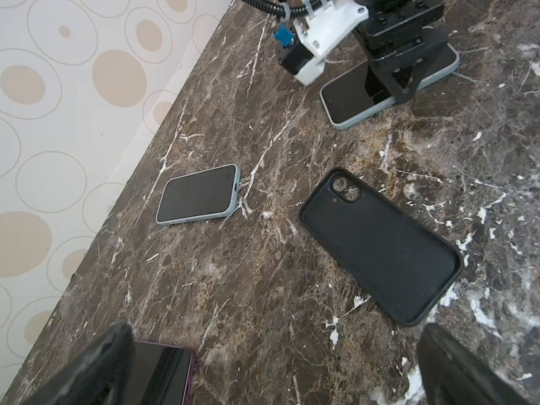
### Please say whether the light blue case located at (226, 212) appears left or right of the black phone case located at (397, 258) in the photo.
Left

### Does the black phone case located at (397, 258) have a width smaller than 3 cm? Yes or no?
No

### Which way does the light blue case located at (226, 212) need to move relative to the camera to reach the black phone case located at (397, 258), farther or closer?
Closer

